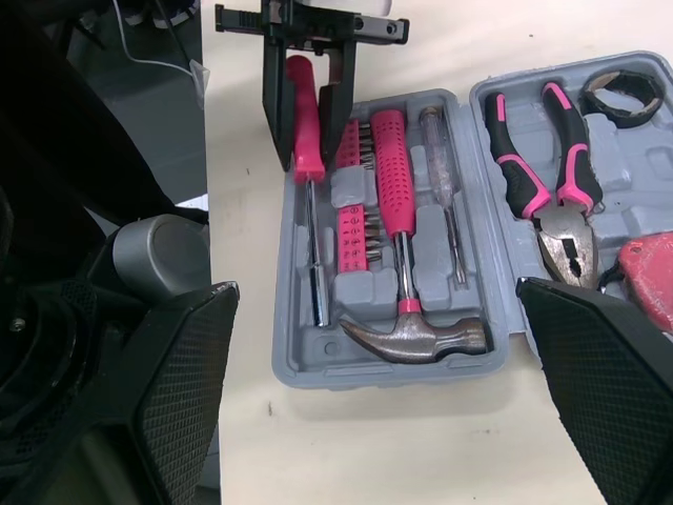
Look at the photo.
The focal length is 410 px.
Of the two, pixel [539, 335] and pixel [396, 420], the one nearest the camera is pixel [539, 335].
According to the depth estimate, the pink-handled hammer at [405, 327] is 9 inches from the camera.
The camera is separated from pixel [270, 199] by 12 inches.
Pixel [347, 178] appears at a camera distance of 11 inches.
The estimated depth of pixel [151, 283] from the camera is 15 inches.
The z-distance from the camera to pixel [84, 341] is 11 inches.
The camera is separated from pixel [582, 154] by 10 inches.
